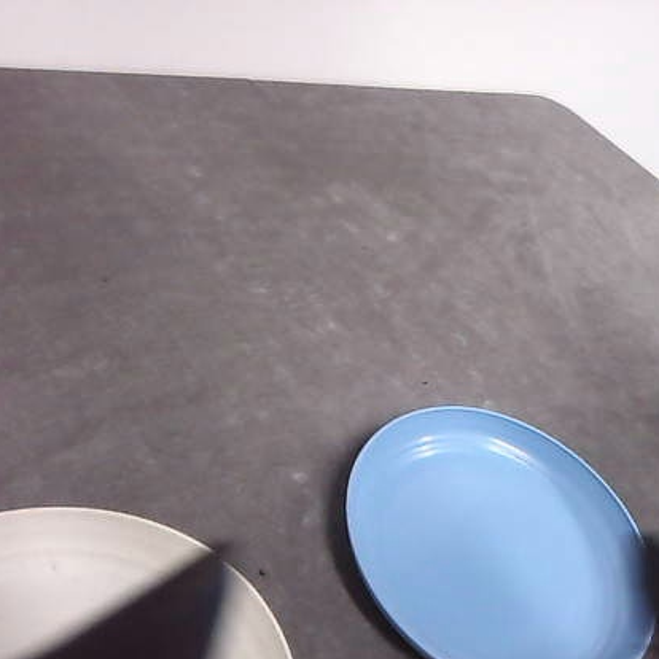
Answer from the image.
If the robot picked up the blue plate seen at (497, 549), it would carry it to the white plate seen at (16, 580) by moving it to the left in the frame.
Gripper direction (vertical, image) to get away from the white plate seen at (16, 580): up.
